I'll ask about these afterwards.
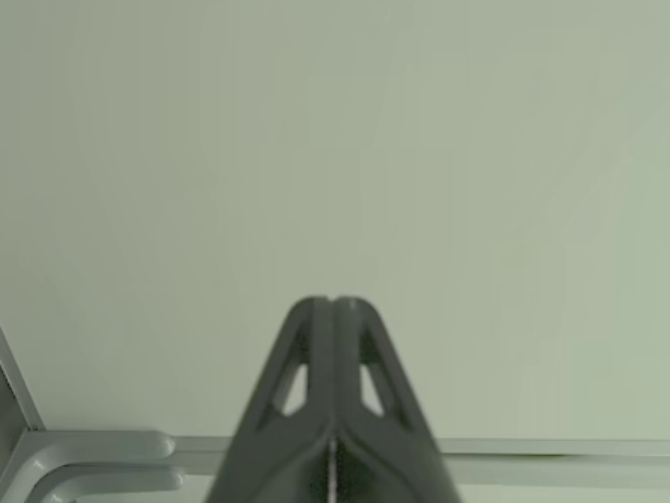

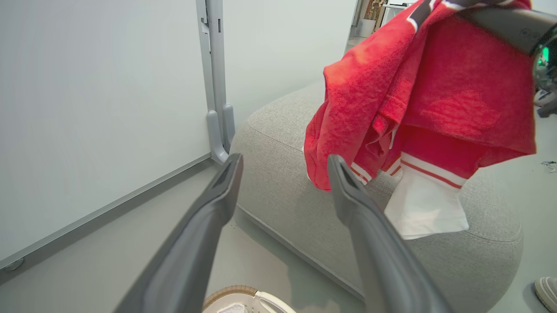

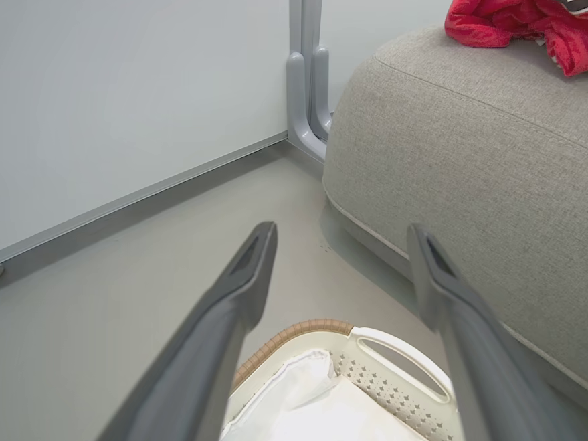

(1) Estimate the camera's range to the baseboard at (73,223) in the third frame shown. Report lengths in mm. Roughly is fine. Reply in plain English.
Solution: I'd say 569 mm.
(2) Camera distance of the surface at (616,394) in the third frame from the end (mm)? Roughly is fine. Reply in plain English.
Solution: 801 mm from the camera.
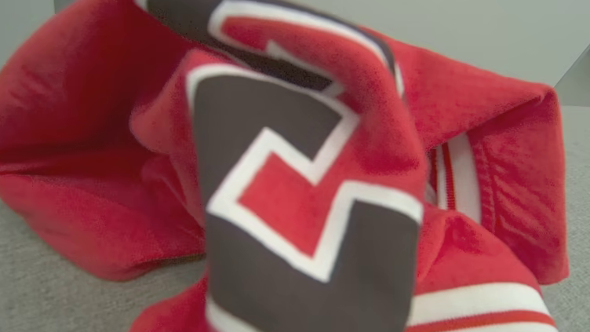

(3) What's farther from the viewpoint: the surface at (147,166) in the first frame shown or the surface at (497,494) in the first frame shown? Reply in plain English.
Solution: The surface at (497,494) in the first frame shown is more distant.
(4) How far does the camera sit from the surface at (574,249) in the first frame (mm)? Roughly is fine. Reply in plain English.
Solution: Approximately 717 mm.
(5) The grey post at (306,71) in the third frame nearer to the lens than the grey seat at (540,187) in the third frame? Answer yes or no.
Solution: No.
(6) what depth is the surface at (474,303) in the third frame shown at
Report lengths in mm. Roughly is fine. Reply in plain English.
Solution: About 74 mm from the camera.
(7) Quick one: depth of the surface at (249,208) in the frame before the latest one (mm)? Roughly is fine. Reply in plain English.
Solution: 701 mm from the camera.
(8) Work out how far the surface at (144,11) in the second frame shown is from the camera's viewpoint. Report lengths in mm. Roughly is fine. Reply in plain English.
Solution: That's 456 mm.
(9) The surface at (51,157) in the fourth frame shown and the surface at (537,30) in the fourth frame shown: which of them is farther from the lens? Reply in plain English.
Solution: That's the surface at (537,30) in the fourth frame shown.
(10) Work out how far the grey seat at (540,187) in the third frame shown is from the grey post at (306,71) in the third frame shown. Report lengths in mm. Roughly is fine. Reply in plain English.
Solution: It comes to 553 mm.
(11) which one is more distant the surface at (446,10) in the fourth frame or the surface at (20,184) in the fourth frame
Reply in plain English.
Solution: The surface at (446,10) in the fourth frame, it's more distant.
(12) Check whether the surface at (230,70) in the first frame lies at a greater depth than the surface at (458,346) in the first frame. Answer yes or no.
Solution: No.
